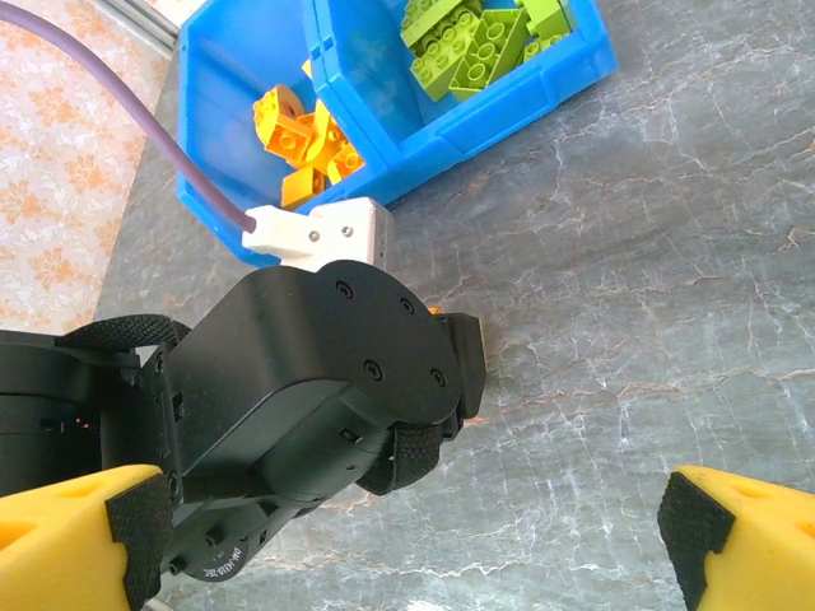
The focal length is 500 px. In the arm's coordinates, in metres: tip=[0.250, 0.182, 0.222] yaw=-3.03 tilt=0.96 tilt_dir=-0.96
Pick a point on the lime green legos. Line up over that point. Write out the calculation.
Lime green legos: at (478, 45)
Where the gripper would land: (640, 484)
Error right in the picture: about -0.057 m
Error up in the picture: about 0.297 m
Picture right, in the arm's axes = (cos(yaw), sin(yaw)) = (cos(-3.03), sin(-3.03)) = (-0.994, -0.111)
Picture up, in the arm's axes = (-sin(yaw), cos(yaw)) = (0.111, -0.994)
Move = error right * picture right + error up * picture up = -0.057 * (-0.994, -0.111) + 0.297 * (0.111, -0.994) = (0.090, -0.289) m
New position = tip + move = (0.250, 0.182) + (0.090, -0.289) = (0.340, -0.107) m
Length of the move = sqrt(0.090^2 + (-0.289)^2) = 0.303 m
Lined up already (within 0.02 m)? 0.303 >= 0.02, so no
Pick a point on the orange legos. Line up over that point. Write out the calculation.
Orange legos: at (299, 135)
Where the gripper would land: (640, 484)
Error right in the picture: about -0.222 m
Error up in the picture: about 0.282 m
Picture right, in the arm's axes = (cos(yaw), sin(yaw)) = (cos(-3.03), sin(-3.03)) = (-0.994, -0.111)
Picture up, in the arm's axes = (-sin(yaw), cos(yaw)) = (0.111, -0.994)
Move = error right * picture right + error up * picture up = -0.222 * (-0.994, -0.111) + 0.282 * (0.111, -0.994) = (0.252, -0.256) m
New position = tip + move = (0.250, 0.182) + (0.252, -0.256) = (0.502, -0.074) m
Length of the move = sqrt(0.252^2 + (-0.256)^2) = 0.359 m
Lined up already (within 0.02 m)? 0.359 >= 0.02, so no
